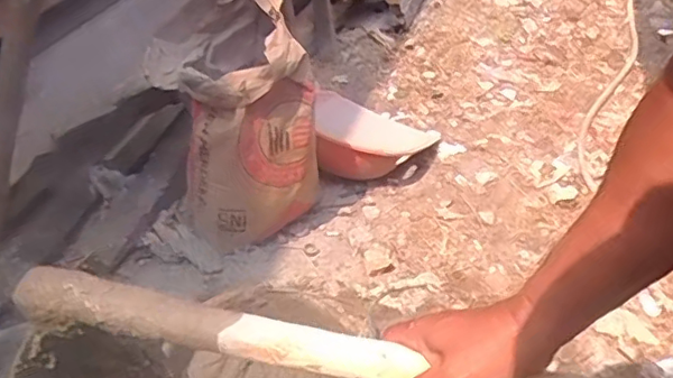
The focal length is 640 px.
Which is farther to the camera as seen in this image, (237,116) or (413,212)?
(413,212)

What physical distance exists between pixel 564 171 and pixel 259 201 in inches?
34.26

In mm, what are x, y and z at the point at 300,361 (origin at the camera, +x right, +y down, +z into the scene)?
(-30, 142, 521)

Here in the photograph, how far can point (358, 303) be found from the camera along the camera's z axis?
134.5 cm

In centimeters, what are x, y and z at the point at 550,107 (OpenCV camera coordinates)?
(67.3, -25.9, 204.0)

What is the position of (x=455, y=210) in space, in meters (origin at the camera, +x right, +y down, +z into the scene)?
(0.298, 0.053, 1.610)

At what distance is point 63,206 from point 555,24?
6.629 ft

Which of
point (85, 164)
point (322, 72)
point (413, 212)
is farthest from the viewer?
point (322, 72)

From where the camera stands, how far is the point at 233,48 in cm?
142.9

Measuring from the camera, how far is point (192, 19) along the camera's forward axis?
140.0 cm

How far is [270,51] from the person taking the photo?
3.943 ft

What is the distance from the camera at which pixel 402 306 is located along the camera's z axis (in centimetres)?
133.8

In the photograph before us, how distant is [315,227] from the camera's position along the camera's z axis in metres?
1.526

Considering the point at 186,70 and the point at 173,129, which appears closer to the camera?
the point at 186,70

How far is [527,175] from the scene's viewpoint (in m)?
1.739

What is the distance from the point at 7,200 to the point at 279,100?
0.581m

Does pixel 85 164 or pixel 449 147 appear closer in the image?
pixel 85 164

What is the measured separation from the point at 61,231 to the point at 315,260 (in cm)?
57.7

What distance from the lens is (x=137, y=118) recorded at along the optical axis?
1421 millimetres

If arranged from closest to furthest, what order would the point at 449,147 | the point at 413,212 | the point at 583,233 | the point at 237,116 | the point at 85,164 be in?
the point at 583,233
the point at 237,116
the point at 85,164
the point at 413,212
the point at 449,147

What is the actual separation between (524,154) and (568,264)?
4.654ft

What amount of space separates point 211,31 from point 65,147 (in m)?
0.406

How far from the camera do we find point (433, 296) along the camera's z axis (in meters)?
1.370
